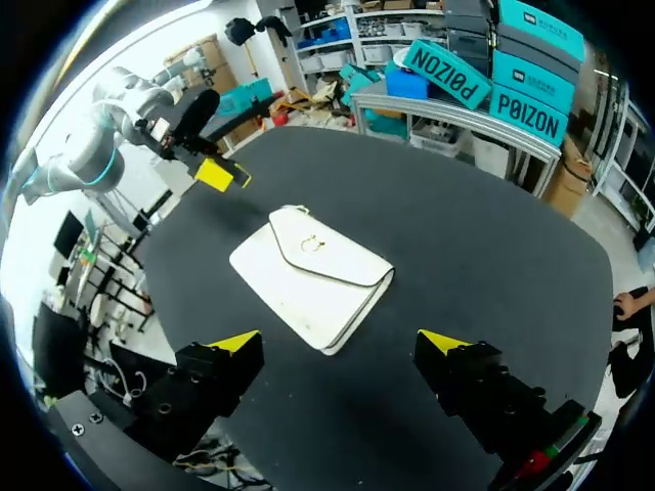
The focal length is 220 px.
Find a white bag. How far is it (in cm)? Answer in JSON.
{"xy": [317, 278], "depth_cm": 25.6}
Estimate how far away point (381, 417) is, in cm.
20.0
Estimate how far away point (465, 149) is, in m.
1.102
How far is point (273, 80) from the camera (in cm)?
254.1
